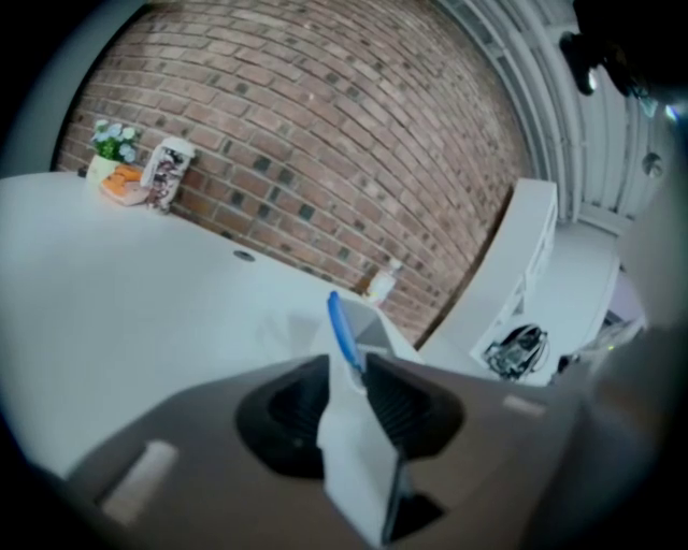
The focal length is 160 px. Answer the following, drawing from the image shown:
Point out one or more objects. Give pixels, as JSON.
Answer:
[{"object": "blue handle", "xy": [342, 331]}]

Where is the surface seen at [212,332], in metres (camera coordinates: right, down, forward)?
(-0.154, 0.067, 0.151)

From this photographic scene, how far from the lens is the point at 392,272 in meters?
0.550

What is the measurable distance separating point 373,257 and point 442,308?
0.656m

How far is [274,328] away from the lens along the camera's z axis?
0.222 metres

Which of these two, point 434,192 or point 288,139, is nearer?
point 288,139

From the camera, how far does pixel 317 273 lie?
1.790 ft

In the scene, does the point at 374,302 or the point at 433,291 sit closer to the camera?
the point at 374,302

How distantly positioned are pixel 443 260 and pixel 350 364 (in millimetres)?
786

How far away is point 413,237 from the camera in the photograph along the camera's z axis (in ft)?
2.033

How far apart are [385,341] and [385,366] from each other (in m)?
0.143

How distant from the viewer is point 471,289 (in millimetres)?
783

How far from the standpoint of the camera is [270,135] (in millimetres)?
334

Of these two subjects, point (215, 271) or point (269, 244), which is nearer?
point (215, 271)

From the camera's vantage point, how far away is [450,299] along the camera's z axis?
907mm

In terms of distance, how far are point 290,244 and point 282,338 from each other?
333 millimetres

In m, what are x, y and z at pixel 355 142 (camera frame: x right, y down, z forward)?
(0.031, -0.402, 0.409)

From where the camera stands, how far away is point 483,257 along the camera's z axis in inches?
34.26
